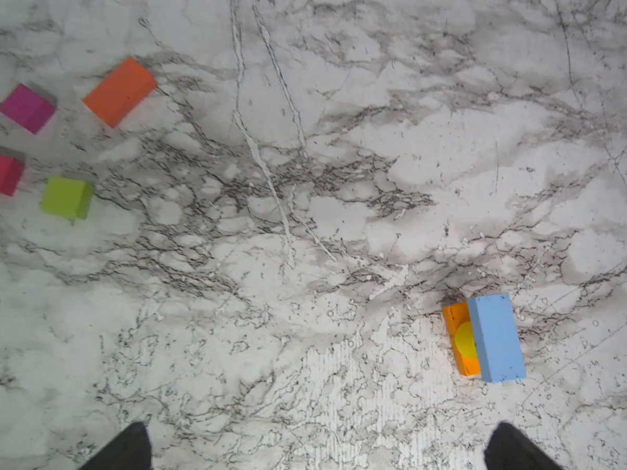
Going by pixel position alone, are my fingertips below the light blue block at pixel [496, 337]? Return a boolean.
True
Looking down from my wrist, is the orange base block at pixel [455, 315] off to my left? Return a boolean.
False
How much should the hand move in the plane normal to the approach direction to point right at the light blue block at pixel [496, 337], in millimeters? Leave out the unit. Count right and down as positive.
[+137, +90]
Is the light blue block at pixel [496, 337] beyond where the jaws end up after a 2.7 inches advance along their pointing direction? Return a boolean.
True
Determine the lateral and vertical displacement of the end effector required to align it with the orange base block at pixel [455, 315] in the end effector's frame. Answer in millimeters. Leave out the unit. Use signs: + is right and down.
[+125, +105]
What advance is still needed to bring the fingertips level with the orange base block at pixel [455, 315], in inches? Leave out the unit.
7.5
